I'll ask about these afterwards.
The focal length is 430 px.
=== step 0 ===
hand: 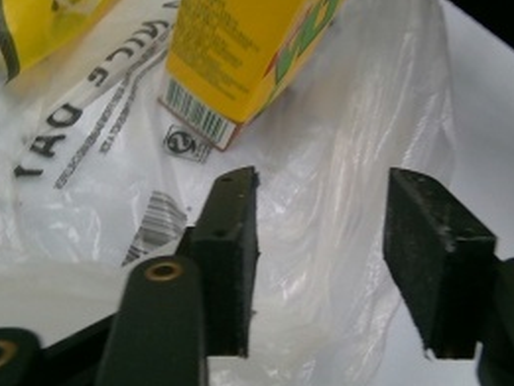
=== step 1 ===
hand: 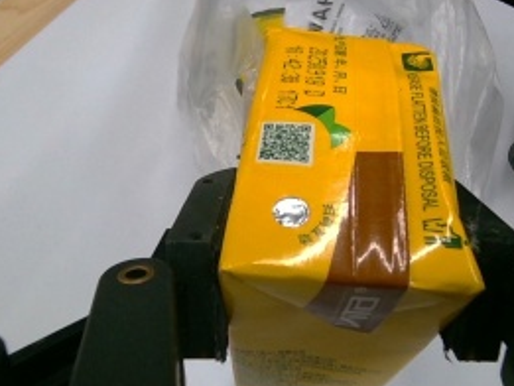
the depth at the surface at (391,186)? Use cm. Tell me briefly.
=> That's 7.7 cm.
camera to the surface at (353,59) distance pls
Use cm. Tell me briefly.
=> 9.6 cm.
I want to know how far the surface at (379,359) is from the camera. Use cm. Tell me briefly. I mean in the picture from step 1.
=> About 9.4 cm from the camera.
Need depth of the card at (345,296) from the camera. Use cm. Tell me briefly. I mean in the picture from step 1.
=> Roughly 7.2 cm.
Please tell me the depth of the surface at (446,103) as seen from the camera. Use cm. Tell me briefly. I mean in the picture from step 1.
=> It's 31.1 cm away.
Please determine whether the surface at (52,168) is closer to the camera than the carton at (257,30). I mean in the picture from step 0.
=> no
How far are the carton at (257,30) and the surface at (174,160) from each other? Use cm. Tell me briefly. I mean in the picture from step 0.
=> They're about 7.2 cm apart.
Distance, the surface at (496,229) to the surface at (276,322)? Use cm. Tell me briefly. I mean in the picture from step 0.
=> Best guess: 14.7 cm.
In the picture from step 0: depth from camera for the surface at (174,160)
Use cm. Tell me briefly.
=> That's 19.2 cm.
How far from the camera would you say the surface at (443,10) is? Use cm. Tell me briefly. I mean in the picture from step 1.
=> Approximately 33.8 cm.
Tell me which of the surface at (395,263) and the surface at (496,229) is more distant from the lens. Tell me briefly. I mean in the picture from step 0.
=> The surface at (496,229) is farther.
